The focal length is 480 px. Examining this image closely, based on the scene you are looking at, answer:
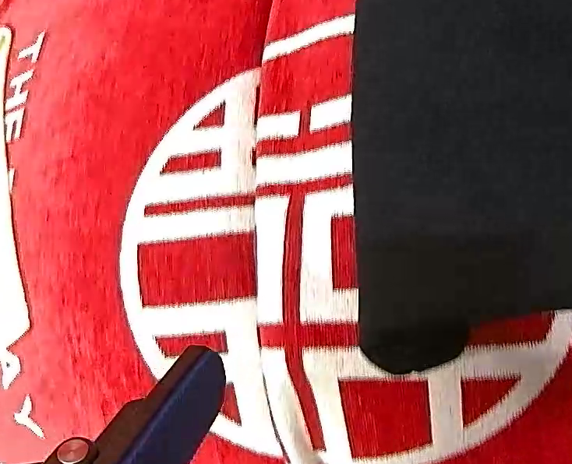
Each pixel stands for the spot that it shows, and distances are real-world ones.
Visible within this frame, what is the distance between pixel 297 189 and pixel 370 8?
120mm

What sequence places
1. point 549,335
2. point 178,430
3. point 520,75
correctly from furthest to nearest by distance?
1. point 549,335
2. point 520,75
3. point 178,430

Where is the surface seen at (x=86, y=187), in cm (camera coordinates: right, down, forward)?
(-14.1, -2.8, 31.5)

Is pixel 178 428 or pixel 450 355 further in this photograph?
pixel 450 355

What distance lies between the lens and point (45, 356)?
1.040 feet

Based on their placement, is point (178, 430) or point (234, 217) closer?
point (178, 430)

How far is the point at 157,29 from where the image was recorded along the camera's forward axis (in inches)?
12.83

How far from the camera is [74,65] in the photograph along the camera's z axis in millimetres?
340

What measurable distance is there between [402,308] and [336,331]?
0.296 feet

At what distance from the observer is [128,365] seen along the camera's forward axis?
0.965ft

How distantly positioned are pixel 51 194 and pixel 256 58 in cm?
17.7

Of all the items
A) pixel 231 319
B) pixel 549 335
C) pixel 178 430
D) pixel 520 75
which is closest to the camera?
pixel 178 430

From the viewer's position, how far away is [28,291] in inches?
12.64

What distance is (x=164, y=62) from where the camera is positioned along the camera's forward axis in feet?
1.045

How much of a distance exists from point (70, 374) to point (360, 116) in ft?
0.880

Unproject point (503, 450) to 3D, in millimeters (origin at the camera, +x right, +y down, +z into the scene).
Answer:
(110, 122, 224)

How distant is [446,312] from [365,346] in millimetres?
35

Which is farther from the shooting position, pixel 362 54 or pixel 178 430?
pixel 362 54

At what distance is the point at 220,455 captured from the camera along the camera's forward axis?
0.939 feet

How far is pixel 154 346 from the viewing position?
0.289m

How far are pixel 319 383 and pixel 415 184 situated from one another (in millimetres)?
139

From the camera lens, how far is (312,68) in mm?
285

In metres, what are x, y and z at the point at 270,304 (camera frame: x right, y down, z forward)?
(-0.010, 0.041, 0.271)
